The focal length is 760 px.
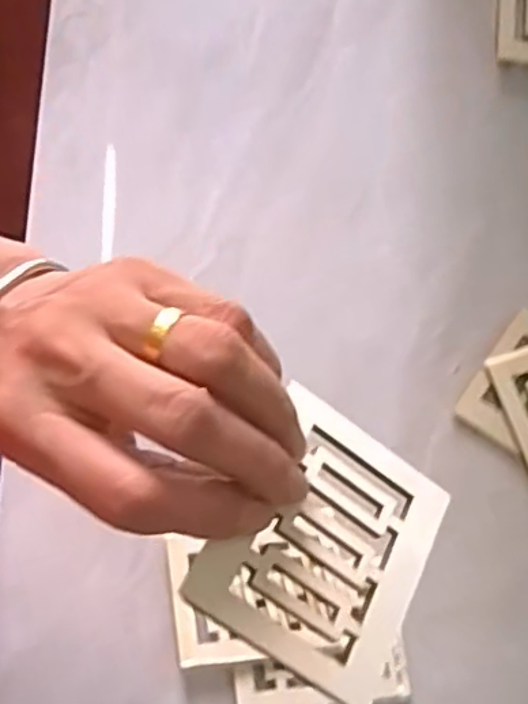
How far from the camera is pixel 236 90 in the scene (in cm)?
43.1

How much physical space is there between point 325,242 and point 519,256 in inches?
3.93

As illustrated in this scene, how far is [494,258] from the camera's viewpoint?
0.416 metres

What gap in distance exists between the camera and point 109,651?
0.339 m

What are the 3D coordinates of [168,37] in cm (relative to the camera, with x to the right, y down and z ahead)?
(-5.4, -16.8, 43.8)

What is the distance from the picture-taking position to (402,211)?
42.1 cm

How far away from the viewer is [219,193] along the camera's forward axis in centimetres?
41.2

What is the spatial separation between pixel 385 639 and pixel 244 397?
0.089 m

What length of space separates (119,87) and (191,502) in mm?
298

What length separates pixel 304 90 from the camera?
1.435 ft

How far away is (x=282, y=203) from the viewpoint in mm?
415

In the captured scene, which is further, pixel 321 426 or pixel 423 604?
pixel 423 604

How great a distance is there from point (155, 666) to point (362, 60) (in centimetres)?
33.8

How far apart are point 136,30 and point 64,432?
0.313 m

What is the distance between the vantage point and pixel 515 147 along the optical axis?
0.436 metres

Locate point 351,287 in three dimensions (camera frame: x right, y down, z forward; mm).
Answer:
(44, -30, 406)

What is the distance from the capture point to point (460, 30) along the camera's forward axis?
45.0cm

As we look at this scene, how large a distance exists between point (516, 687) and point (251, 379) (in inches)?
9.42

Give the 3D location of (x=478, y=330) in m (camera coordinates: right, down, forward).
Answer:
(0.107, -0.008, 0.400)
